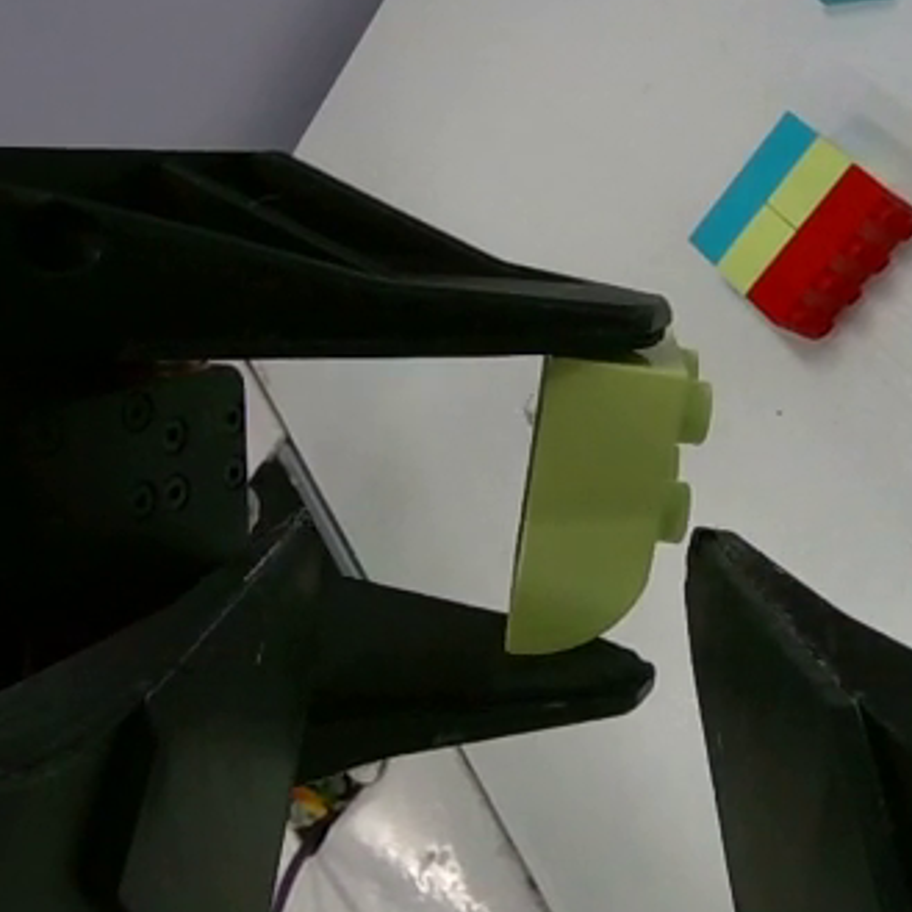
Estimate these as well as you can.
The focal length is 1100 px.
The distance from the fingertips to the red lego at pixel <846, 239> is 11.4in.
